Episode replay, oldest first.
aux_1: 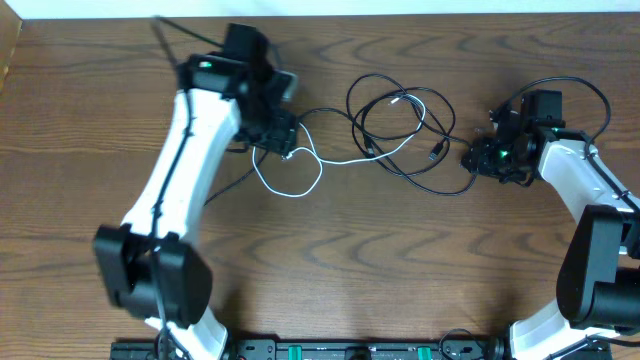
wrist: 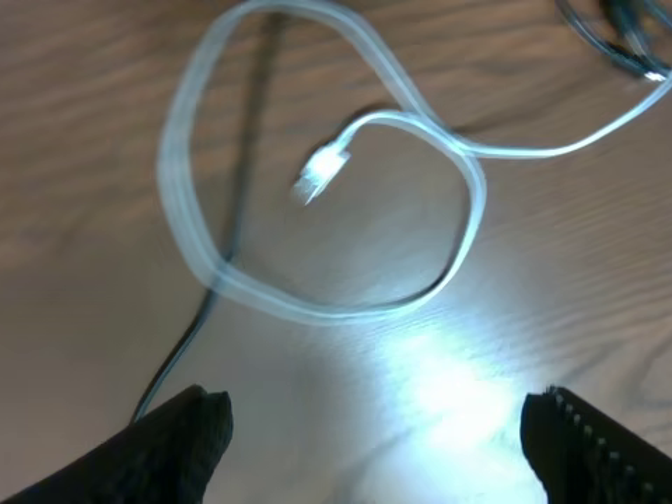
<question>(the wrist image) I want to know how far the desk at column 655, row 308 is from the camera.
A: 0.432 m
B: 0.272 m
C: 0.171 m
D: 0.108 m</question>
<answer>B</answer>
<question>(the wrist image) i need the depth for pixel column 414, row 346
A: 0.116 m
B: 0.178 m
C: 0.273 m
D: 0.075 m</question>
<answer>C</answer>
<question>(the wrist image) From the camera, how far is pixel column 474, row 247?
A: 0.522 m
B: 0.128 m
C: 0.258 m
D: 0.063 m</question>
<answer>C</answer>
